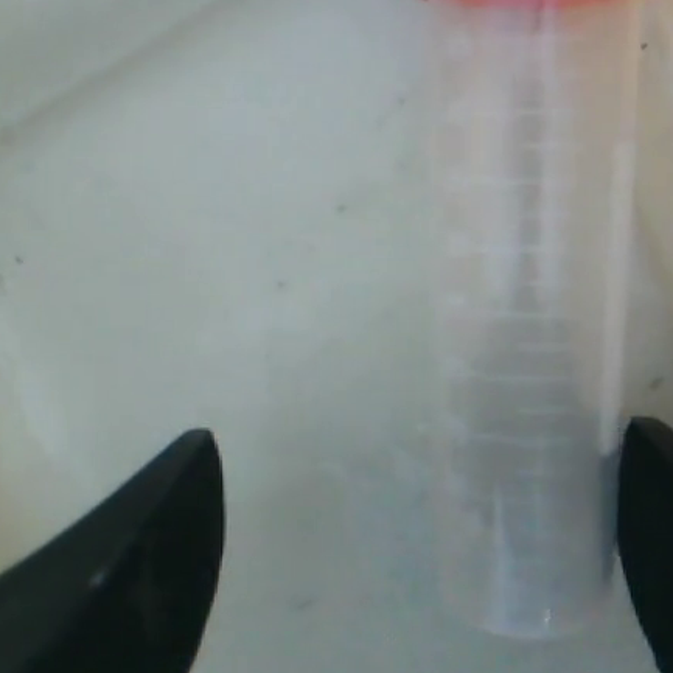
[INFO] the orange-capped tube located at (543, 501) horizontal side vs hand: right
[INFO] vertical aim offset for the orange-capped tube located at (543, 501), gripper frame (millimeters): 8 down
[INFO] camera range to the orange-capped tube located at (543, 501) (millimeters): 128
